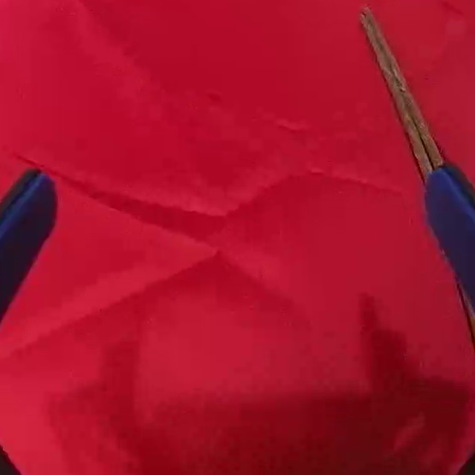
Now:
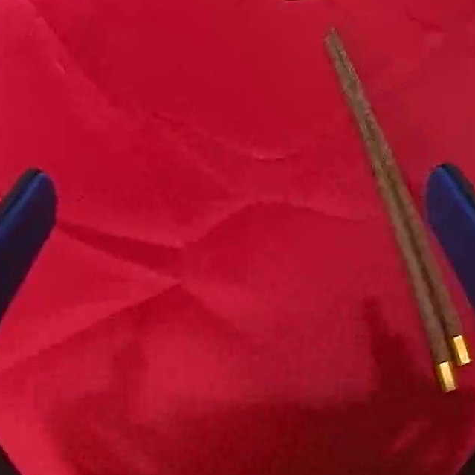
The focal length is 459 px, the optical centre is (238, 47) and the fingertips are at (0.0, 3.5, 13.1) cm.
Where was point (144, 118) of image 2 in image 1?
[177, 92]
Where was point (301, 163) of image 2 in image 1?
[339, 136]
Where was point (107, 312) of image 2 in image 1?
[127, 292]
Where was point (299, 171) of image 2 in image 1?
[337, 144]
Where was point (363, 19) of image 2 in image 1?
[395, 2]
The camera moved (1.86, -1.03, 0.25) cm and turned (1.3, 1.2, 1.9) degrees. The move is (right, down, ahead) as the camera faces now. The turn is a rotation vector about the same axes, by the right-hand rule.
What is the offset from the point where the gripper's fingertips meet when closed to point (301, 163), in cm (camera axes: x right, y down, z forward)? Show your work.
Same point in image 1: (339, 136)
Lens distortion: small
Without the rotation = (339, 136) rotated by (-1.3, -1.2, -1.9) degrees = (332, 143)
Shift in x = 332 - 301 = 31 px
Pixels from centre = 332 - 238 = 94 px
Depth = (focal length * move right - pixels from centre * move ahead) / shift = (459 * 1.86 - 94 * 0.25) / 31 = (853.74 - 23.5) / 31 = 830.24 / 31 = 26.8 cm
Right of the camera ≈ 3.8 cm
Down from the camera ≈ 7.0 cm
From the fingertips = (right, down, depth) - fingertips = (3.8, 7.0, 26.8) - (0.0, 3.5, 13.1) = (3.8, 3.5, 13.7) cm
Would the fingertips close on that exact spot? no
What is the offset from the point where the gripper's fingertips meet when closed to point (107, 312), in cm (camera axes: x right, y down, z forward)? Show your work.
Same point in image 1: (127, 292)
Lens distortion: too large to triangulate
Estimated depth ≈ 20.1 cm
Right of the camera ≈ -6.8 cm
Down from the camera ≈ 13.7 cm
From the fingertips = (right, down, depth) - fingertips = (-6.8, 13.7, 20.1) - (0.0, 3.5, 13.1) = (-6.8, 10.2, 7.0) cm
Would the fingertips close on that exact spot? no
